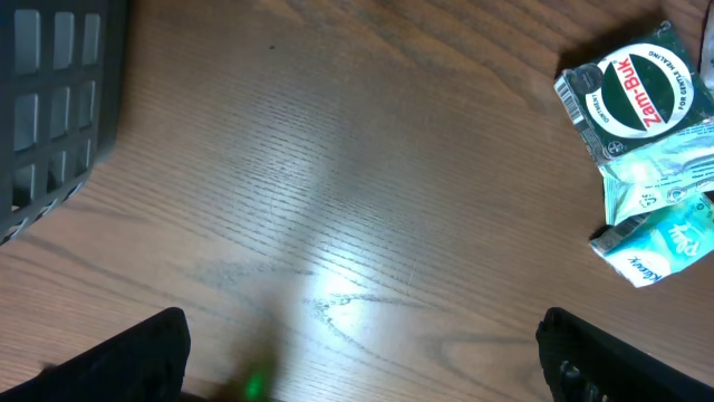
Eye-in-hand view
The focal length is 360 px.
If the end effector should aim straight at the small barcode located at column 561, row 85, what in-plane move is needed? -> right: 0.130 metres; up: 0.038 metres
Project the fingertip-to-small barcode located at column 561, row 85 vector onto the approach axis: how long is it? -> about 0.169 metres
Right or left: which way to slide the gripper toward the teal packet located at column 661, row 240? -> right
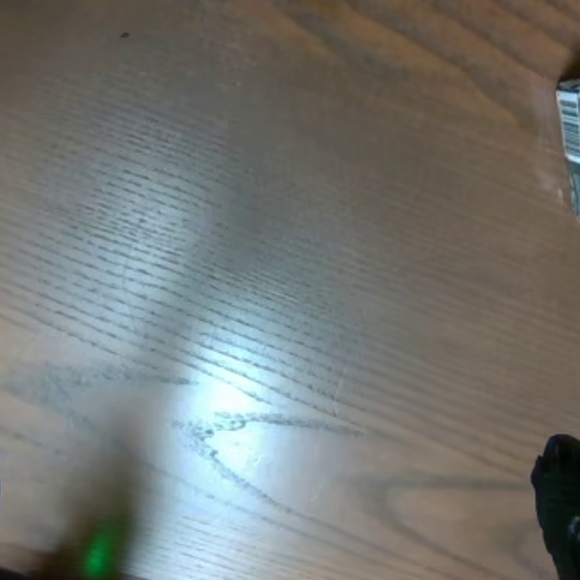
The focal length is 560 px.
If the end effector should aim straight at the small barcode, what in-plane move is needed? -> right: 0.131 metres; up: 0.035 metres
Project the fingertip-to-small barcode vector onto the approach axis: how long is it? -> about 0.174 metres
